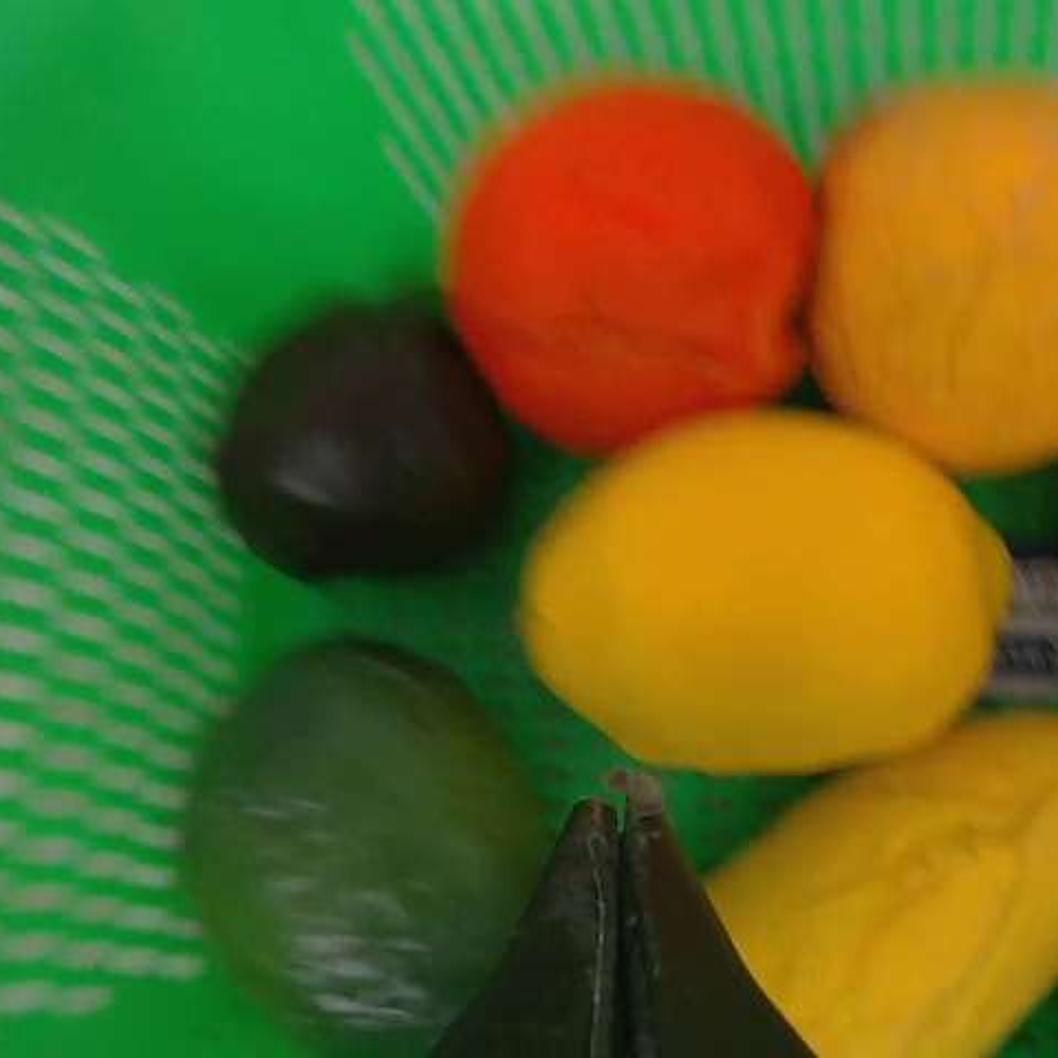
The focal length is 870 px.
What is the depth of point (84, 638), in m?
0.150
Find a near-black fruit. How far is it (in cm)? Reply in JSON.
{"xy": [360, 441], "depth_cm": 15.6}
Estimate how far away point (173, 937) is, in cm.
15.1
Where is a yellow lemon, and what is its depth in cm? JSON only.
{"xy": [763, 591], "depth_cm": 13.9}
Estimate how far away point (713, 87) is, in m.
0.170
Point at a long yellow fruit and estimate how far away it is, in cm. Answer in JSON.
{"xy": [935, 893], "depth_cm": 13.8}
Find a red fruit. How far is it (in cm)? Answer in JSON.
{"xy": [627, 261], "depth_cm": 14.8}
